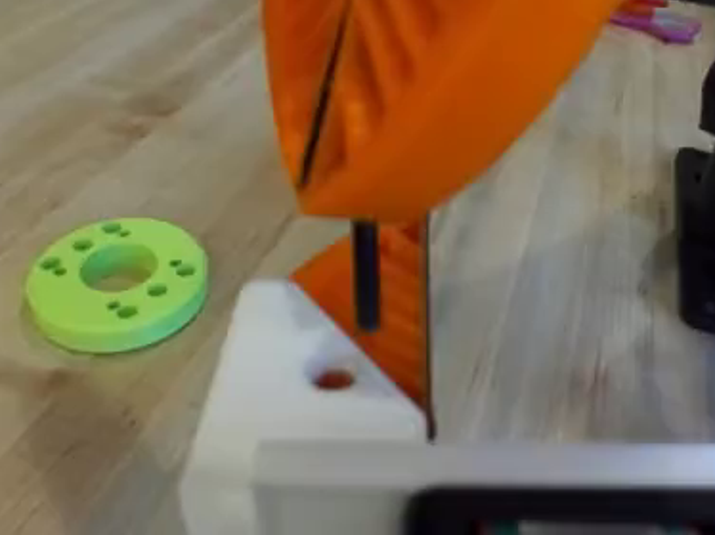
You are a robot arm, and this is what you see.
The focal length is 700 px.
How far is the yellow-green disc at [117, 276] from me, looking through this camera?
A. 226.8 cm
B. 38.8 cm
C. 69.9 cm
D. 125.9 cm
B
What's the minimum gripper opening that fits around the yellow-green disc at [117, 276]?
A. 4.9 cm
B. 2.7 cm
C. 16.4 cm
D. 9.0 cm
D
